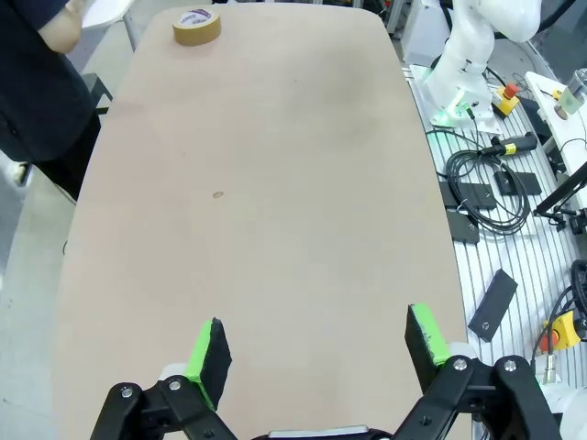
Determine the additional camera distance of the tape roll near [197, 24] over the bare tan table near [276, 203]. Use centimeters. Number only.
11.4
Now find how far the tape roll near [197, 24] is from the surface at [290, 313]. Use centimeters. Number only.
60.2
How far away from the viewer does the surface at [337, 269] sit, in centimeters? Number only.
44.4
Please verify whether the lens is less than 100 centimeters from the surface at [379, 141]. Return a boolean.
true
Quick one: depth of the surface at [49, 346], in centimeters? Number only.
112.4
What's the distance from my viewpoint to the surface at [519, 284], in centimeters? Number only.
59.8
